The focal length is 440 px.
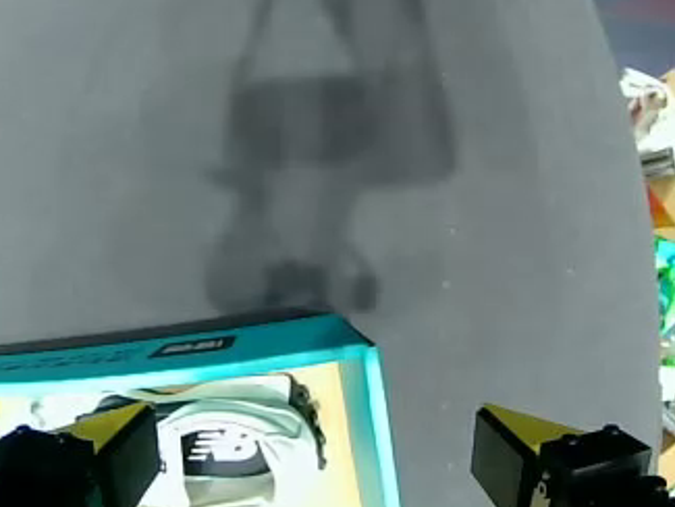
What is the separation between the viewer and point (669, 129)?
75.4 centimetres

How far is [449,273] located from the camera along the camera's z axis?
0.378 m

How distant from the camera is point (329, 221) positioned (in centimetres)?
36.6

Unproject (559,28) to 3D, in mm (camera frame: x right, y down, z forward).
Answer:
(250, -253, 402)

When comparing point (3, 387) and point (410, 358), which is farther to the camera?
point (410, 358)

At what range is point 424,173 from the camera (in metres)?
0.377

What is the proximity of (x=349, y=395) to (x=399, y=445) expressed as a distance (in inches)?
3.94

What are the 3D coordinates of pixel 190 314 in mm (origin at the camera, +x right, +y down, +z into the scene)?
(-123, 51, 350)

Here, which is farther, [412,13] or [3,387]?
[412,13]

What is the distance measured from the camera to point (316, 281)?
0.363 metres

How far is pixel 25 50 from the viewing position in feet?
1.090

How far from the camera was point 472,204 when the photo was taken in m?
0.382

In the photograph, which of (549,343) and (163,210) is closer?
(163,210)

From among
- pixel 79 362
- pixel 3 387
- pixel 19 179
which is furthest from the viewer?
pixel 19 179

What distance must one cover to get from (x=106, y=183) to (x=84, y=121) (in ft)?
0.219

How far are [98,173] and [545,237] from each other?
416 mm

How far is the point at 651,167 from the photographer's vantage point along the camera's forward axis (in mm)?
760

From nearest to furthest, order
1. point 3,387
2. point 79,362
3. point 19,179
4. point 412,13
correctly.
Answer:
1. point 3,387
2. point 79,362
3. point 19,179
4. point 412,13

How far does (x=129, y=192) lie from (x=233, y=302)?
0.131 metres

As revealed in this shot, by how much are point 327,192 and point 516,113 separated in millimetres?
204

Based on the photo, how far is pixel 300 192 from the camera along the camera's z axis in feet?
1.193

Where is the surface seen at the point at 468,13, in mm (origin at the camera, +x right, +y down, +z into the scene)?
(134, -245, 388)

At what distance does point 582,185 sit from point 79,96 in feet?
1.641
